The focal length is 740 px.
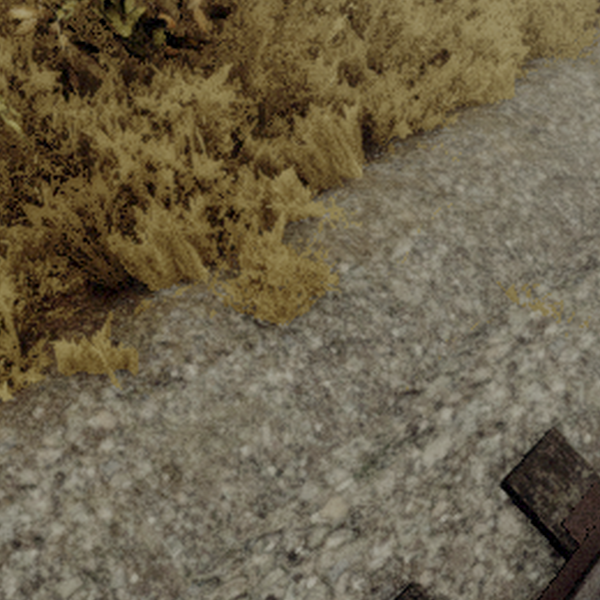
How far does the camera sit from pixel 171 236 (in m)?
3.71

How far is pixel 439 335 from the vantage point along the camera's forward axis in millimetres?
3759

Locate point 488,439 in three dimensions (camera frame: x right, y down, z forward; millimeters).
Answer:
(854, 632, 3383)

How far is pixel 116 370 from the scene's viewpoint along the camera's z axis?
326cm

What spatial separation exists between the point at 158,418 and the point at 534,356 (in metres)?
1.87

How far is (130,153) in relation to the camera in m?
3.69

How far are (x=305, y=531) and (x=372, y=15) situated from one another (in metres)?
3.76

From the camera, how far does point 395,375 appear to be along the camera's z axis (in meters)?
3.57

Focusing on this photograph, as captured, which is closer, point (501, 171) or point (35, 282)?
point (35, 282)

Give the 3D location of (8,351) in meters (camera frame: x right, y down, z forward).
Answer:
(-1.31, 0.23, 3.30)

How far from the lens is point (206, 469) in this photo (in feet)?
10.1

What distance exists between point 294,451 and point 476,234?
1721 millimetres

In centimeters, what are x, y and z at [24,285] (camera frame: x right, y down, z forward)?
(-143, -8, 382)

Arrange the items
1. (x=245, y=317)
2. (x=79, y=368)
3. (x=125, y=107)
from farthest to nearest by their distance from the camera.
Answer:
(x=125, y=107) > (x=245, y=317) > (x=79, y=368)

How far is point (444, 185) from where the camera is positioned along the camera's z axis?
432 centimetres

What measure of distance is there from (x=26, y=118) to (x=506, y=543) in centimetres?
316

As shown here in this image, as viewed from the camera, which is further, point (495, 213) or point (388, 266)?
point (495, 213)

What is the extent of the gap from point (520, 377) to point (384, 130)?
6.35ft

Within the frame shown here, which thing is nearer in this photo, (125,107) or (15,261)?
(15,261)

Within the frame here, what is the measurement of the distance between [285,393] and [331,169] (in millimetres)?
1640

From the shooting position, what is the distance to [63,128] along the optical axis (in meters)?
4.09

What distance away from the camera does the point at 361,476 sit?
3.20 m

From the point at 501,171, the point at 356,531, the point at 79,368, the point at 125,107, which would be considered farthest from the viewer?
the point at 501,171
